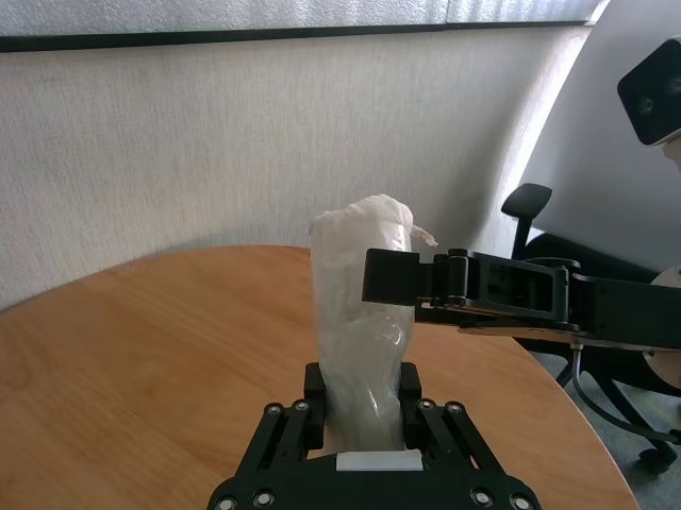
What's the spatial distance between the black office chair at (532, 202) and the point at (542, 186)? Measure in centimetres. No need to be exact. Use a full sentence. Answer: A straight line from the black office chair at (532, 202) to the point at (542, 186) would be 10 centimetres long.
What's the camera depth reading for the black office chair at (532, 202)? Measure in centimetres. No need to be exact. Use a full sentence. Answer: From the lens, the black office chair at (532, 202) is about 104 centimetres away.
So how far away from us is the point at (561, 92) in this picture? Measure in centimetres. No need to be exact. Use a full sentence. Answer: The distance from the camera to the point at (561, 92) is 107 centimetres.
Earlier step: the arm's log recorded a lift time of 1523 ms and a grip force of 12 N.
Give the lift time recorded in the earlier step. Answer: 1523 ms
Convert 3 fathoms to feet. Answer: 18 feet
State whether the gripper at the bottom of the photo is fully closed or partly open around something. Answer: Partly open, around something
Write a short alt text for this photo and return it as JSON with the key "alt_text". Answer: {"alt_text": "A black robot gripper holding a whitish plastic bag above a wooden table, with another black mechanical arm reaching in from the right"}
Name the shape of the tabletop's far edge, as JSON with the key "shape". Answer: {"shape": "curved"}
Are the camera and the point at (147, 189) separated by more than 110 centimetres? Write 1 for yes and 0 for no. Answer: 0
